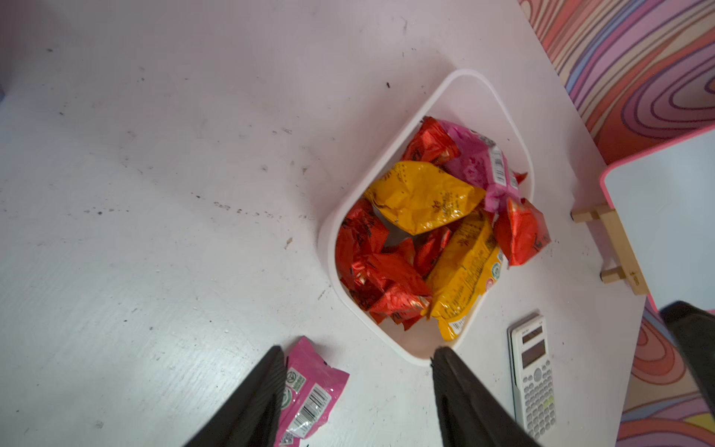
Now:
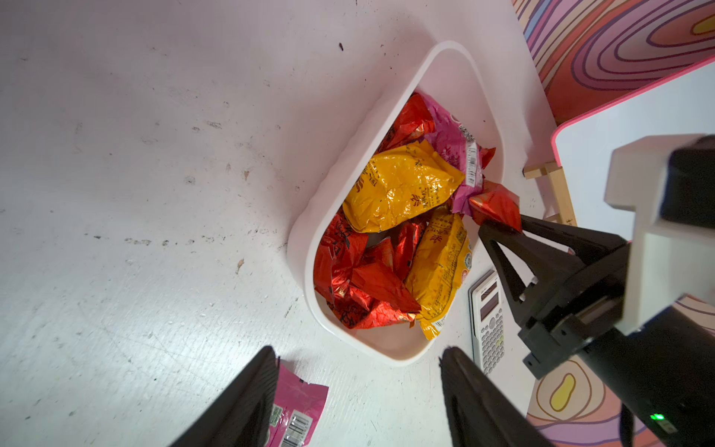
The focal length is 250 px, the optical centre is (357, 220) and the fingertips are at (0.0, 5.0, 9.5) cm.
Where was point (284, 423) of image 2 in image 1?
[305, 393]
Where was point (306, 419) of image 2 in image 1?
[325, 395]
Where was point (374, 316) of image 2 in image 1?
[388, 299]
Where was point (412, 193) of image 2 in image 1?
[433, 199]
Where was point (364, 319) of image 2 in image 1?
[379, 300]
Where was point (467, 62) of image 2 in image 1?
[486, 87]
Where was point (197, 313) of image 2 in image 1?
[251, 274]
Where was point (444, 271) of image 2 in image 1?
[467, 274]
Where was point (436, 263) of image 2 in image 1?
[459, 264]
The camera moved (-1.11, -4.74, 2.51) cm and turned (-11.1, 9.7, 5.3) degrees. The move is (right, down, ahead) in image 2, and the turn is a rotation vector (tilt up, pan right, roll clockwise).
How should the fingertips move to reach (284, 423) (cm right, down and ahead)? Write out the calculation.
Match in image 1: (305, 393)
Lens distortion: small
Corrected for the turn = (305, 393) rotated by (11.1, -9.7, -5.3) degrees = (280, 340)
Disparity in y = 340 - 423 = -83 px
Pixels from centre = 340 - 220 = 120 px
Depth = (focal length · move down - pixels from centre · move ahead) / disparity = (250 · (-4.74) - 120 · 2.51) / (-83) = (-1185 - 301.2) / (-83) = -1486.2 / (-83) = 17.9 cm
Right of the camera ≈ -5.2 cm
Down from the camera ≈ 13.7 cm
Offset = (right, down, depth) - fingertips = (-5.2, 13.7, 17.9) - (0.0, 5.0, 9.5) = (-5.2, 8.7, 8.4) cm
Would the fingertips close on that exact spot? no
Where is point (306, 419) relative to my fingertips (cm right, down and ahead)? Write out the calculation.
Match in image 1: (325, 395)
Lens distortion: small
Corrected for the turn = (325, 395) rotated by (11.1, -9.7, -5.3) degrees = (300, 338)
Disparity in y = 338 - 419 = -81 px
Pixels from centre = 338 - 220 = 118 px
Depth = (focal length · move down - pixels from centre · move ahead) / disparity = (250 · (-4.74) - 118 · 2.51) / (-81) = (-1185 - 296.18) / (-81) = -1481.18 / (-81) = 18.3 cm
Right of the camera ≈ -3.8 cm
Down from the camera ≈ 13.7 cm
Offset = (right, down, depth) - fingertips = (-3.8, 13.7, 18.3) - (0.0, 5.0, 9.5) = (-3.8, 8.7, 8.8) cm
Would the fingertips close on that exact spot? no
